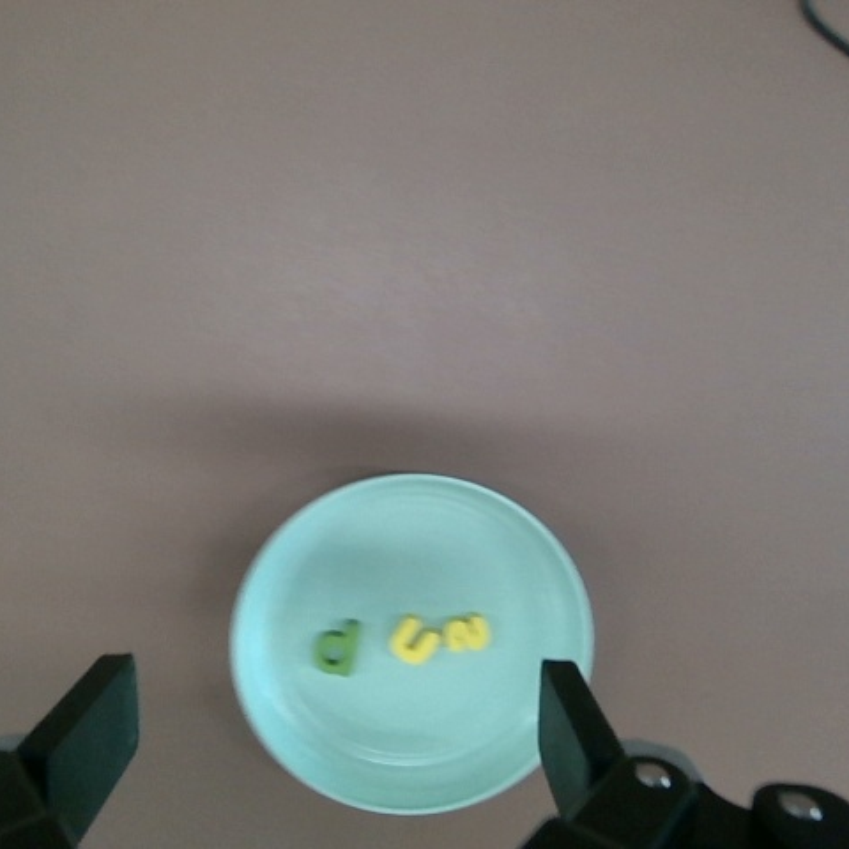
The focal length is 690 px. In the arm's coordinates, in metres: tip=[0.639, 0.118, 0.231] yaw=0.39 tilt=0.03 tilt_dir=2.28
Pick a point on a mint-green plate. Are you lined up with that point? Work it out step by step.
Mint-green plate: at (395, 734)
Where the gripper would land: (371, 499)
Offset right in the picture ≈ 0.011 m
Offset up in the picture ≈ -0.144 m
Picture right, in the arm's axes = (cos(yaw), sin(yaw)) = (cos(0.39), sin(0.39)) = (0.925, 0.380)
Picture up, in the arm's axes = (-sin(yaw), cos(yaw)) = (-0.380, 0.925)
Move = offset right × picture right + offset up × picture up = 0.011 × (0.925, 0.380) + (-0.144) × (-0.380, 0.925) = (0.065, -0.129) m
Goal = tip + move = (0.639, 0.118) + (0.065, -0.129) = (0.704, -0.011) m
Length of the move = √(0.065² + (-0.129)²) = 0.144 m
Lined up (within 0.02 m)? 0.144 ≥ 0.02, so no
